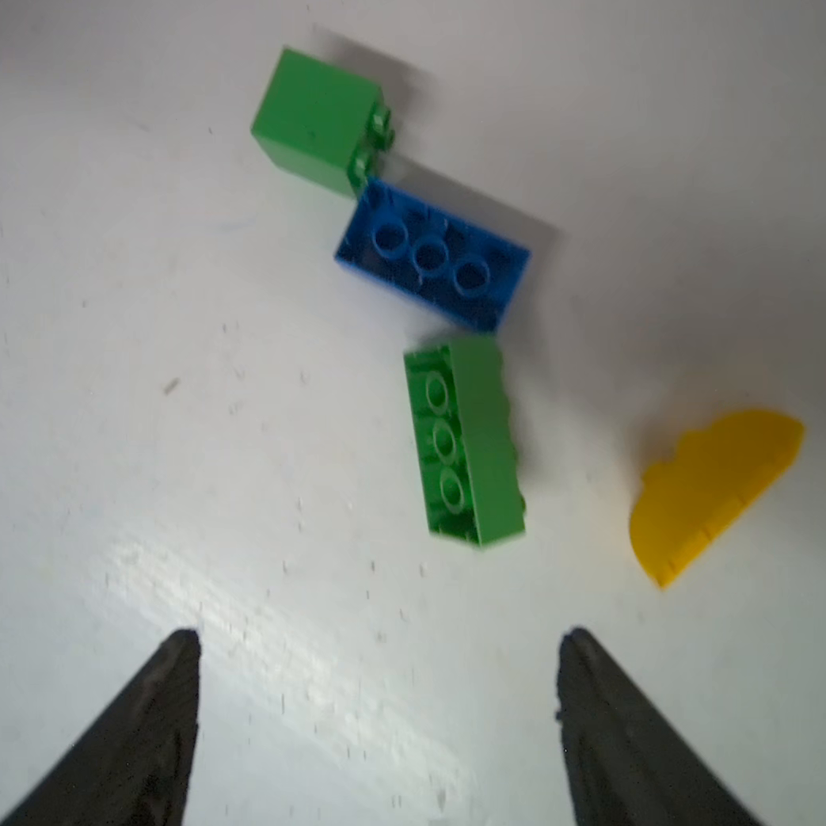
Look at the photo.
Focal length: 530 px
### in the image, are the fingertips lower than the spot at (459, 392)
yep

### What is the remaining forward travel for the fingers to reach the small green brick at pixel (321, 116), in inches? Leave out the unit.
5.5

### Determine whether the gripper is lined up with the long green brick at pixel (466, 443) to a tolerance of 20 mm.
nope

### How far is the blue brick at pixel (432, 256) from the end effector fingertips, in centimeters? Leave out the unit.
13.0

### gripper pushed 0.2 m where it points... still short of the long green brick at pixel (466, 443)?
nope

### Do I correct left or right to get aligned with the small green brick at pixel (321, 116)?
left

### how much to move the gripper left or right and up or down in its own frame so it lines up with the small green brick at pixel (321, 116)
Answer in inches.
0.9 to the left, then 2.9 up

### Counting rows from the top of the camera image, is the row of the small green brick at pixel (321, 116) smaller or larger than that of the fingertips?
smaller

